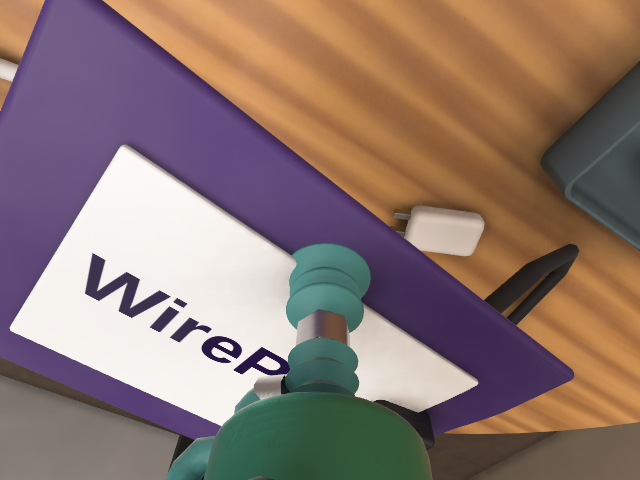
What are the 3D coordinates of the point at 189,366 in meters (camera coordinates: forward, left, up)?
(0.144, 0.044, -0.042)

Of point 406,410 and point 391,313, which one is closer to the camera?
point 391,313

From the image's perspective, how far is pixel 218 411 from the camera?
159mm

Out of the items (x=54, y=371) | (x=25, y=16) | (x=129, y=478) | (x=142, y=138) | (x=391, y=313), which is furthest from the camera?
(x=129, y=478)

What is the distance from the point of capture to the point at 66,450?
163.7 centimetres

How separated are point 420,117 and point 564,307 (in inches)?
8.92

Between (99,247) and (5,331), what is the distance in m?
0.06

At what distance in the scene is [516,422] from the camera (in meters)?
0.49

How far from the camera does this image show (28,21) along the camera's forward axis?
0.837 ft

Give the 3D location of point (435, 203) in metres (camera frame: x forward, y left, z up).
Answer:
(0.320, -0.086, 0.027)

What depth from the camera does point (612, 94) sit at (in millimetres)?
259

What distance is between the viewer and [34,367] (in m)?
0.15

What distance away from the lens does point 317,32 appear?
0.25 m

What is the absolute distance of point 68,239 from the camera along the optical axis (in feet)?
0.37

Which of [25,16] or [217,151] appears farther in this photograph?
[25,16]

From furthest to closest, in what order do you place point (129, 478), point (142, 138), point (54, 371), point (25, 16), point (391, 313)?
1. point (129, 478)
2. point (25, 16)
3. point (54, 371)
4. point (391, 313)
5. point (142, 138)

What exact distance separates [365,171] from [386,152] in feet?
0.07

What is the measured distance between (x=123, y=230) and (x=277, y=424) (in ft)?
0.23

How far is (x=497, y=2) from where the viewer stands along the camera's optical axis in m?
0.24

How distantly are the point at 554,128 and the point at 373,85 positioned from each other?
12.4 cm

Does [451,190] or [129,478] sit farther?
[129,478]

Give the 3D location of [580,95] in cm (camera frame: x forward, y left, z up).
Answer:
(26.9, -16.4, 9.1)

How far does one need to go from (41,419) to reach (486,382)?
6.567 feet
